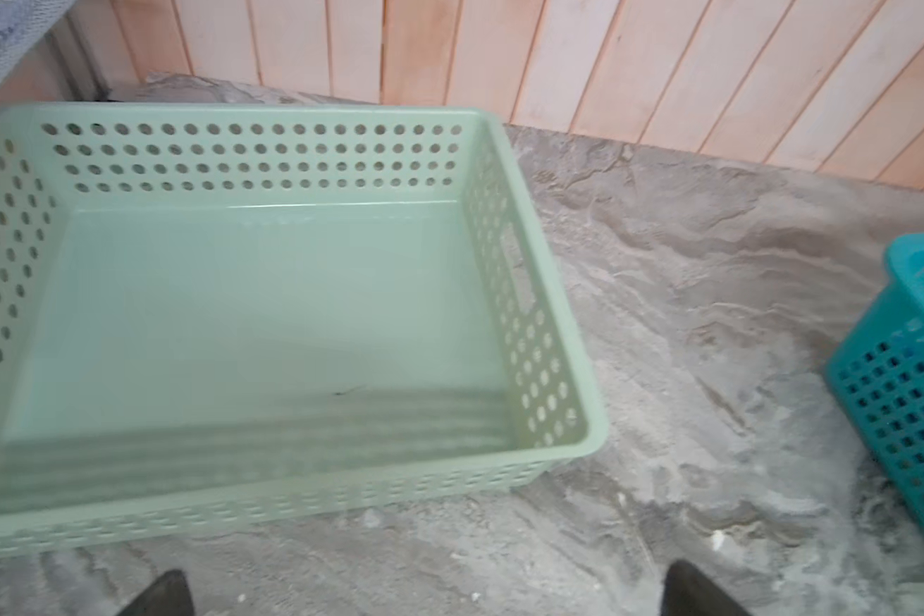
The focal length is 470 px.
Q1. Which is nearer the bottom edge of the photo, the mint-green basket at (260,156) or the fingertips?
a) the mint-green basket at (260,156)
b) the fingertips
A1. b

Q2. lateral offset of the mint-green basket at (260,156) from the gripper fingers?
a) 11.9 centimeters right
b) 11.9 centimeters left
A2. b

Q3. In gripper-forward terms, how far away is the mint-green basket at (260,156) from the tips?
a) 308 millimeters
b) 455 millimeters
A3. a

